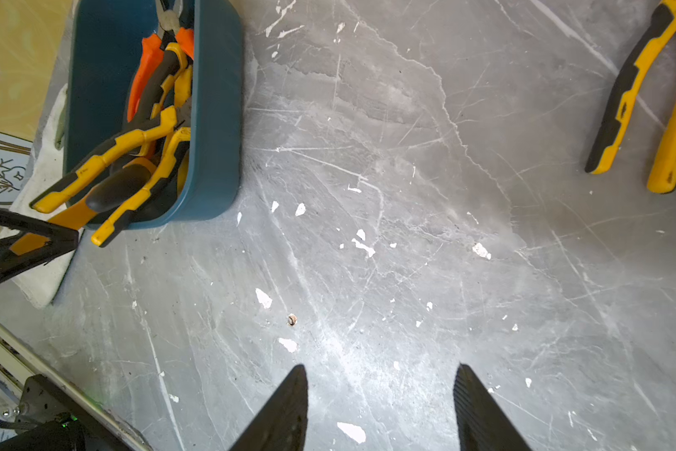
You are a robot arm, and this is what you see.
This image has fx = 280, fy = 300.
Question: What planar move lines the claw up with the orange pliers, no forward motion? (in centimetres) Don't use digits.
Answer: Twenty centimetres left and twelve centimetres up

Question: From the wrist cam's point of view, where is the blue storage box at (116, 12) relative to the gripper's aim, horizontally and vertically? (in centimetres) Don't use digits.
Answer: Twenty-eight centimetres left and fourteen centimetres up

Question: How far forward is the blue storage box, measured from the fingertips along where the gripper points? (in centimetres) Don't use digits.
Answer: Twenty-nine centimetres

Question: After going 19 centimetres forward, am I still short of the orange pliers?
Answer: Yes

